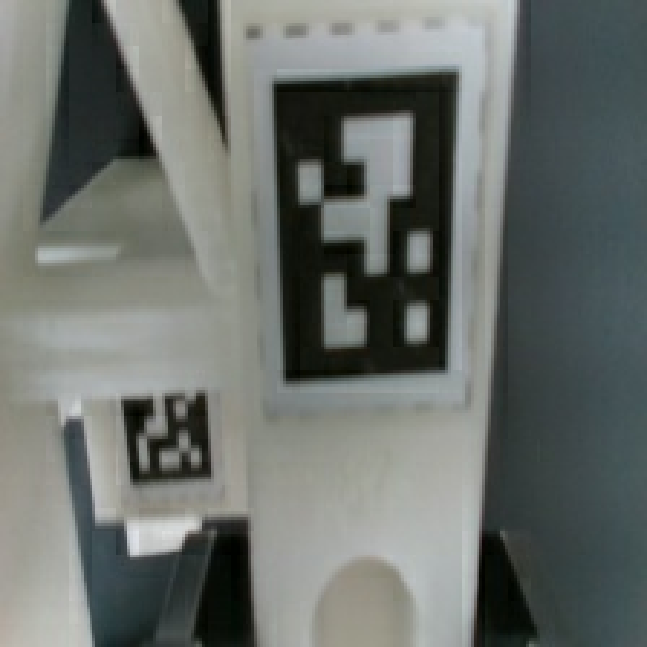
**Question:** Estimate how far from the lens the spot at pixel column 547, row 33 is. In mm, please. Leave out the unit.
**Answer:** 188

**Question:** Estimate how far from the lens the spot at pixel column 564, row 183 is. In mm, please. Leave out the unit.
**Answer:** 202

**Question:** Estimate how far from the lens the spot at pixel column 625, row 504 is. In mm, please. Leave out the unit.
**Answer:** 236

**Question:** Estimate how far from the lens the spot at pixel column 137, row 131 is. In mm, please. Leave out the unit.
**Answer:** 194

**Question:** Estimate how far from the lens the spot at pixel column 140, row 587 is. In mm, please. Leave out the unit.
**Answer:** 245

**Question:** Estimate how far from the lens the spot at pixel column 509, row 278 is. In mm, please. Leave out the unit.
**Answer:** 210

